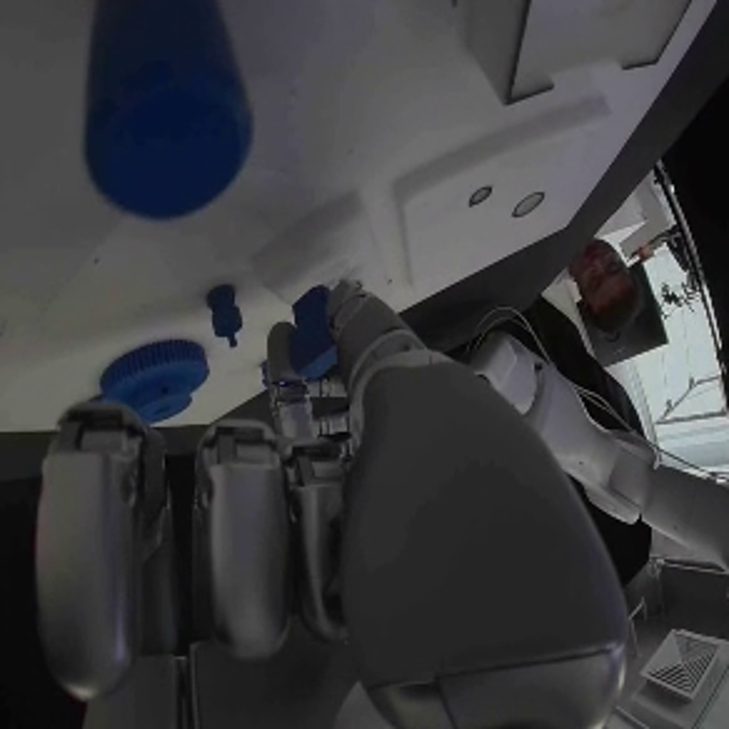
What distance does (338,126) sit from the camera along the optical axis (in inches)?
3.76

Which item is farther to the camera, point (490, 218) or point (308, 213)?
point (490, 218)

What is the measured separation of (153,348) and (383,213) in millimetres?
122

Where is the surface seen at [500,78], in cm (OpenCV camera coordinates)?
(3.8, -6.5, 7.8)

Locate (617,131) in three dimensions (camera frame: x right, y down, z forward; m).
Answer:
(0.144, -0.111, 0.146)

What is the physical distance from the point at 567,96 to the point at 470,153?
50mm

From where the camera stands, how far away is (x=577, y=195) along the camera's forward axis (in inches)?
8.20

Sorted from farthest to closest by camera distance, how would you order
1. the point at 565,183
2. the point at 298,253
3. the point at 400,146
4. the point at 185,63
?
the point at 565,183
the point at 298,253
the point at 400,146
the point at 185,63

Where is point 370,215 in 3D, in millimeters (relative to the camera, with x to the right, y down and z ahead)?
(3, -53, 145)

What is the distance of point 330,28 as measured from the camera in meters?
0.07

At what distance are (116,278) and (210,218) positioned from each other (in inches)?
1.55

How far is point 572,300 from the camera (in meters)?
1.49

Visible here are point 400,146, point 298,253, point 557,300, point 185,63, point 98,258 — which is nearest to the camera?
point 185,63

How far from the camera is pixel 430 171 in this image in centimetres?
13.3

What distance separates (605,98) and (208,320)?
21.7 cm

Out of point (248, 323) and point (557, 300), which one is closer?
point (248, 323)

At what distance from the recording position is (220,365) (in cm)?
21.6

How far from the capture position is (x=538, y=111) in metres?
0.12

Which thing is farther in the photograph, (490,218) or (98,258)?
(490,218)

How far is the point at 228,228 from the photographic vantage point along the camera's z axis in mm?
112

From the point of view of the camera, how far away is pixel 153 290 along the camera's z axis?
11.7 centimetres

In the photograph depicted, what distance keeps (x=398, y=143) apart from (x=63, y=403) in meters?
0.19

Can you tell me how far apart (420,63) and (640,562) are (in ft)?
6.01
